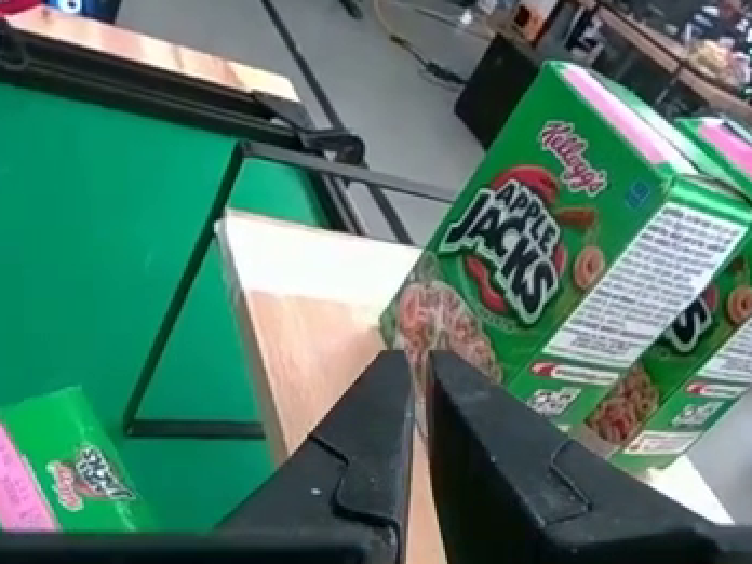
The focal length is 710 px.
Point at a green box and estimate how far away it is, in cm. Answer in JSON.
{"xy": [593, 230], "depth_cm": 19.3}
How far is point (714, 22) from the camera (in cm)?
331.8
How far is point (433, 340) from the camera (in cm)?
24.8
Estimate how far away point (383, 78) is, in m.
3.883
